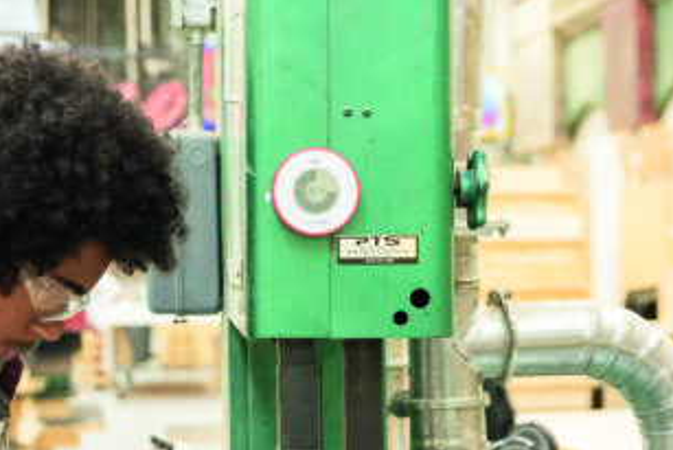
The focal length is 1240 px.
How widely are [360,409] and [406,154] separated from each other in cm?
26

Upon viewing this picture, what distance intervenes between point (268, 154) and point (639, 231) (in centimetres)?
738

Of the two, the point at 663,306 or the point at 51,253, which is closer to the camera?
the point at 51,253

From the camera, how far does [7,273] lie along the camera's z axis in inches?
46.3

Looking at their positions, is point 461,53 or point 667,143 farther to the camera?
point 667,143

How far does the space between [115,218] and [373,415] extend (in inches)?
12.8

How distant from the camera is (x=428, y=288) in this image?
1194 millimetres

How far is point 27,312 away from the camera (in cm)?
123

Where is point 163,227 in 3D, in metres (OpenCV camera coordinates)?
(-0.18, 0.00, 1.26)

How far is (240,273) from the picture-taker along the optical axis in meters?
1.34

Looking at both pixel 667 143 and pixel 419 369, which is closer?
pixel 419 369

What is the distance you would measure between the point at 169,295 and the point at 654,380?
2.16 ft

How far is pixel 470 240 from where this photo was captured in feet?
5.26

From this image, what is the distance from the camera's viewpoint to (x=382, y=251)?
3.90 feet

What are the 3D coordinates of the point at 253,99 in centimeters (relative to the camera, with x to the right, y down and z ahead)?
(-8, -12, 121)

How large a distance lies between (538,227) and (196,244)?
4.23m

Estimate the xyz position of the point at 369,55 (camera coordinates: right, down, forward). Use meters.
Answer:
(0.03, -0.16, 1.19)

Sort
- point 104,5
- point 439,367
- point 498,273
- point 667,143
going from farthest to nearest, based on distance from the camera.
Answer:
point 104,5
point 667,143
point 498,273
point 439,367

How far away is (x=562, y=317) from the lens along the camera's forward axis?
1657 millimetres

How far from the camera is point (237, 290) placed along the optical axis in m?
1.38

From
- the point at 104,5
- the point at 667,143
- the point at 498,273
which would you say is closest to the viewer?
the point at 498,273

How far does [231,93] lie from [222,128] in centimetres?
14

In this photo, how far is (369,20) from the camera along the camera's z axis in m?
1.20
